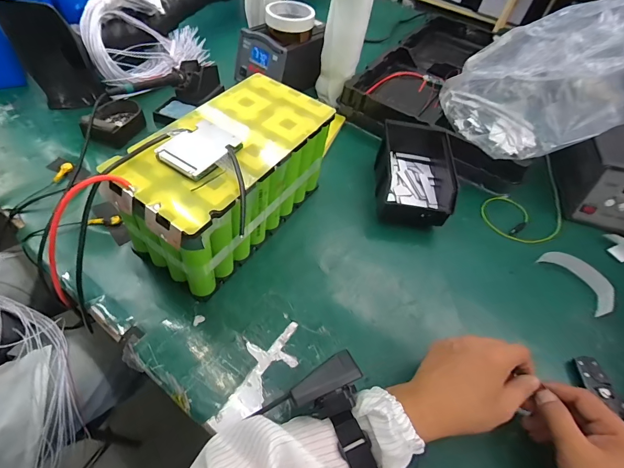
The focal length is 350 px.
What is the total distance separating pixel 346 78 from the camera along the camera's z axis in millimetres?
677

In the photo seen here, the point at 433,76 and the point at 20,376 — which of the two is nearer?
the point at 20,376

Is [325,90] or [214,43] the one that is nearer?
[325,90]

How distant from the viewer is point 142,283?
502 mm

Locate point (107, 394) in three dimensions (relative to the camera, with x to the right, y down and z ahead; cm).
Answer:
(-32.2, 25.2, 52.4)

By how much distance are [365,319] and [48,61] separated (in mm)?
716

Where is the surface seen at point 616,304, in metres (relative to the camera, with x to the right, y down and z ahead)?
(0.404, 0.094, 0.501)

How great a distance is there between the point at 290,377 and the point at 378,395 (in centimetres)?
11.2

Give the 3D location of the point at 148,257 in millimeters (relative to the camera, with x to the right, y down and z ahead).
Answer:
(-213, 31, 436)

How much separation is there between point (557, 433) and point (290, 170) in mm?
388

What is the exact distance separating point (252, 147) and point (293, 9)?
1.384 feet

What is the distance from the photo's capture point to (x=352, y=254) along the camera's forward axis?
1.675 feet

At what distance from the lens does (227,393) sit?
372 mm

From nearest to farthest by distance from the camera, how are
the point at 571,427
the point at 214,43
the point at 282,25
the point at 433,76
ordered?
the point at 571,427 → the point at 282,25 → the point at 433,76 → the point at 214,43

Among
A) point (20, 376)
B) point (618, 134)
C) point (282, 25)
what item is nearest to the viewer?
point (20, 376)

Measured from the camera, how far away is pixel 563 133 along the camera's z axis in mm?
587

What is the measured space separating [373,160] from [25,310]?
623 millimetres

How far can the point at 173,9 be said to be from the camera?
74.5 centimetres

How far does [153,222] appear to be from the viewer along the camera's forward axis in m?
0.334

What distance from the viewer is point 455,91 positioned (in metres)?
0.655

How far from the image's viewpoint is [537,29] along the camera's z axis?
0.514m

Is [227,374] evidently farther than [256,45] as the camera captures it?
No

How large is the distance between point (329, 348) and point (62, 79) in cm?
68.9
